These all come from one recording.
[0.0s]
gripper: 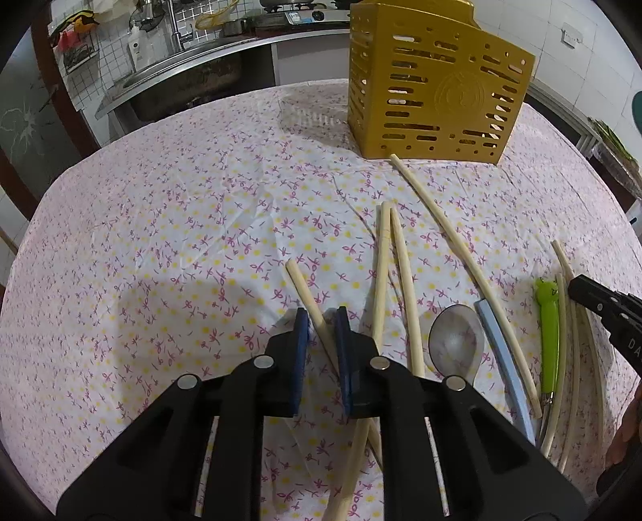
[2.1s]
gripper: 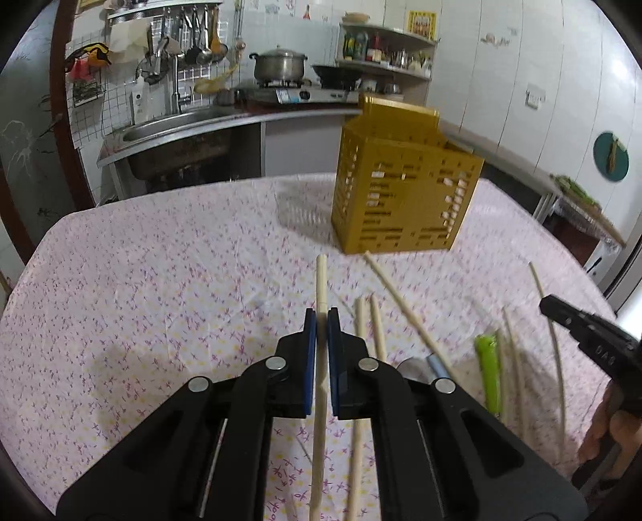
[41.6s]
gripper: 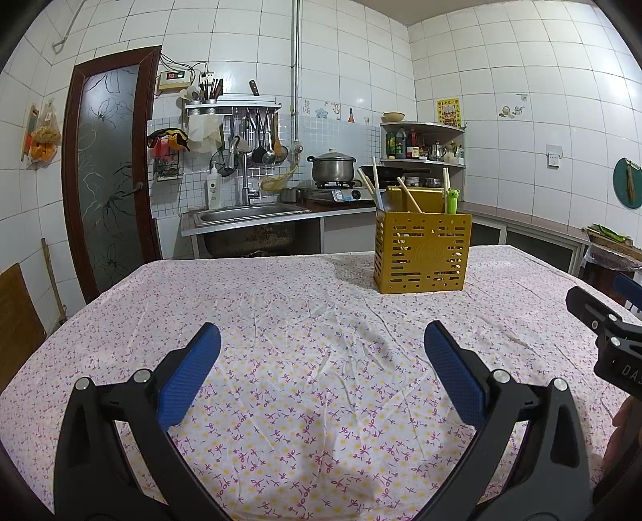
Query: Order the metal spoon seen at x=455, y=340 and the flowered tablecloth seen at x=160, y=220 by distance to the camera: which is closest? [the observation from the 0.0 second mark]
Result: The metal spoon.
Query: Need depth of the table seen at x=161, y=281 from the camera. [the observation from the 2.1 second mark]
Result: ~21.4 cm.
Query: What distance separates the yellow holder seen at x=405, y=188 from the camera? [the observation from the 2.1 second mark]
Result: ~23.0 cm.
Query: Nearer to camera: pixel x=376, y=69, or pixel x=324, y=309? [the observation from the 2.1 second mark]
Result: Pixel x=324, y=309.
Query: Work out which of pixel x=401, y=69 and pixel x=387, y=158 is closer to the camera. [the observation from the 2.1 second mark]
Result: Pixel x=387, y=158.
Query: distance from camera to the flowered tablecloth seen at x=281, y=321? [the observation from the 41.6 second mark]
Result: ~31.0 cm.
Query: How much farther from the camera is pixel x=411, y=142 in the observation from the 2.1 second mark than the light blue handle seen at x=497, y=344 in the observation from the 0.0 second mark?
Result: 16.3 cm.
